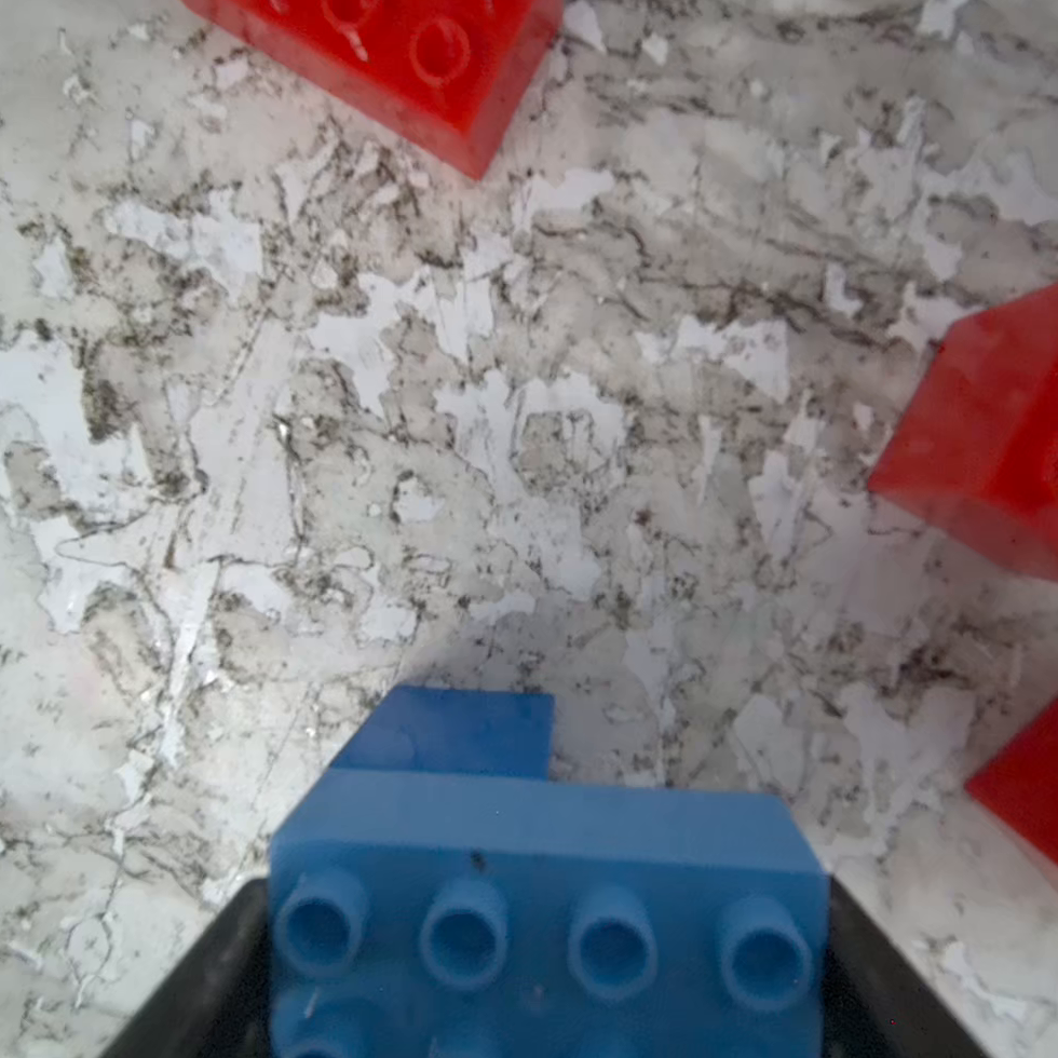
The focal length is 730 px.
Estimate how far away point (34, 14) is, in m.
0.139
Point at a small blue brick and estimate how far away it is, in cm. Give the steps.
Pixel: (553, 951)
Edges: (273, 942), (818, 981)
Span in pixels = sqrt((818 - 273)^2 + (981 - 942)^2) = 546 px
Real span: about 4.9 cm
Depth = focal length * real span / span in pixels = 730 * 4.9 / 546 = 6.6 cm
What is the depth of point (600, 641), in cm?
13.8
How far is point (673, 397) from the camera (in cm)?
13.5
